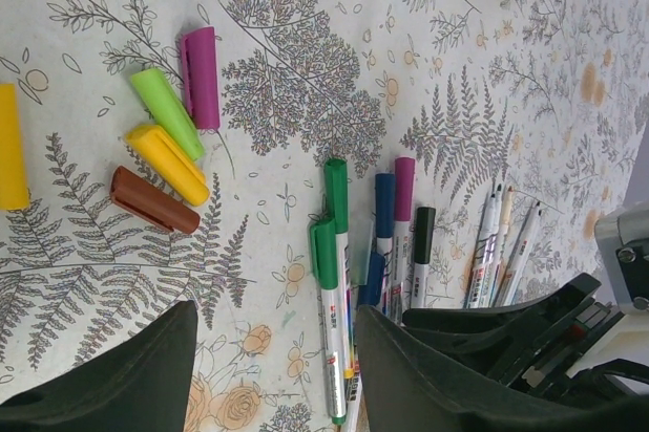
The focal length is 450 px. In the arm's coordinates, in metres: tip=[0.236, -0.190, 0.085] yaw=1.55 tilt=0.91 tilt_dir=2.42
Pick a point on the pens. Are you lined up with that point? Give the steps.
Pens: at (332, 316)
Spot straight below the gripper: (171, 266)
Error right in the picture ≈ 0.096 m
Error up in the picture ≈ -0.043 m
Picture right, in the arm's axes = (cos(yaw), sin(yaw)) = (cos(1.55), sin(1.55)) = (0.021, 1.000)
Picture up, in the arm's axes = (-sin(yaw), cos(yaw)) = (-1.000, 0.021)
Move = error right · picture right + error up · picture up = 0.096 · (0.021, 1.000) + (-0.043) · (-1.000, 0.021) = (0.045, 0.095) m
Goal = tip + move = (0.236, -0.190) + (0.045, 0.095) = (0.281, -0.095) m
Distance to move = √(0.045² + 0.095²) = 0.105 m
Lined up (within 0.02 m)? 0.105 ≥ 0.02, so no
